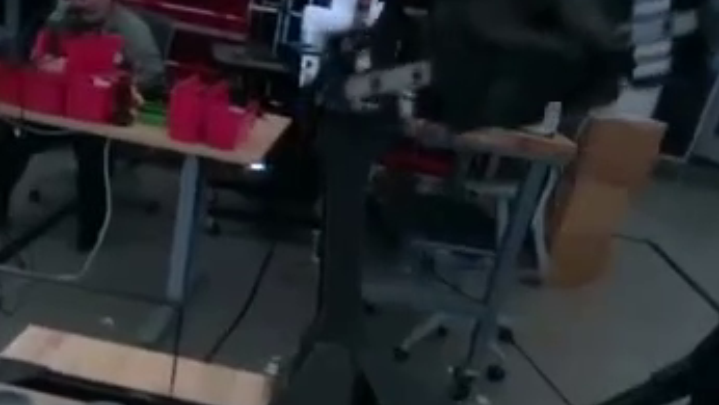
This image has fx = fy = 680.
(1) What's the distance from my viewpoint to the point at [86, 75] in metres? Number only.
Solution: 2.16
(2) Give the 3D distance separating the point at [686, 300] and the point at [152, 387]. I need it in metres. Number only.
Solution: 3.82
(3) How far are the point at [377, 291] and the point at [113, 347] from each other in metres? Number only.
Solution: 1.62
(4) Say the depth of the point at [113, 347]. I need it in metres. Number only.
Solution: 0.84
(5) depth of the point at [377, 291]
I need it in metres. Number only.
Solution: 2.42
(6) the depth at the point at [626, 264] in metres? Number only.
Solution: 4.31
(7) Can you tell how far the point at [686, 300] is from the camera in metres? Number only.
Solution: 3.95
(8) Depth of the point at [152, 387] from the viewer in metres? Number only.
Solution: 0.77
